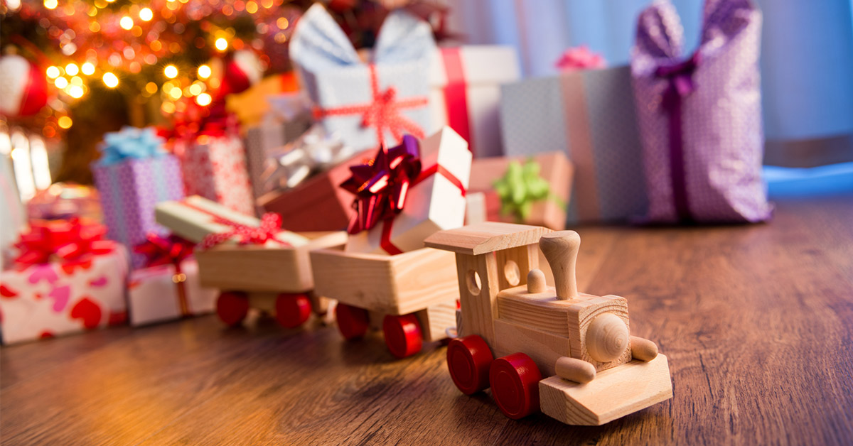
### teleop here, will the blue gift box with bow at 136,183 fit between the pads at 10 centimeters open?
yep

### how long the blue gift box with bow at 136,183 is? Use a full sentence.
At its longest, the blue gift box with bow at 136,183 measures roughly 11.7 centimeters.

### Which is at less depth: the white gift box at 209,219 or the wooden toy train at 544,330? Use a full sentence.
Of the white gift box at 209,219 and the wooden toy train at 544,330, the one in front from the camera's view is the wooden toy train.

